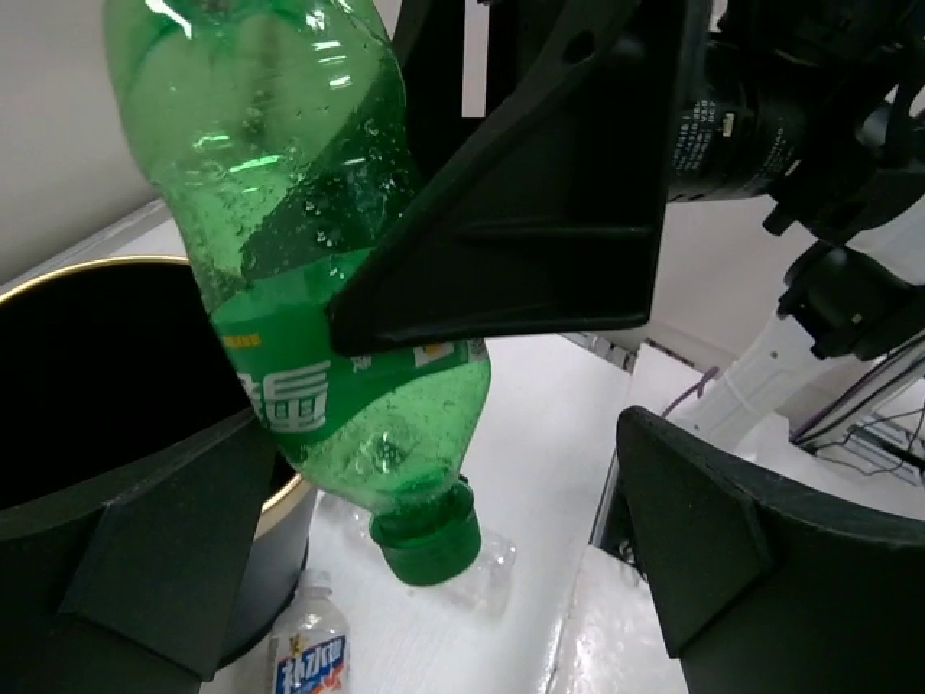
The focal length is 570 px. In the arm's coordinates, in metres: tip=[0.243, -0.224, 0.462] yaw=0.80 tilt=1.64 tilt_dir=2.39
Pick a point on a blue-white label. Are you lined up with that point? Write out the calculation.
Blue-white label: at (310, 668)
Going straight down, the gripper lands at: (444, 416)
Offset right in the image ~ -0.007 m
Offset up in the image ~ 0.033 m (measured in the arm's xy plane; from this camera angle, the point appears below the landing spot)
Image right, in the arm's axes = (cos(yaw), sin(yaw)) = (cos(0.80), sin(0.80)) = (0.697, 0.717)
Image up, in the arm's axes = (-sin(yaw), cos(yaw)) = (-0.717, 0.697)
Move = offset right * image right + offset up * image up = -0.007 * (0.697, 0.717) + 0.033 * (-0.717, 0.697) = (-0.029, 0.018) m
Target = tip + move = (0.243, -0.224) + (-0.029, 0.018) = (0.214, -0.206) m
Distance to move = sqrt((-0.029)**2 + 0.018**2) = 0.034 m
Lined up (within 0.02 m)? 0.034 >= 0.02, so no
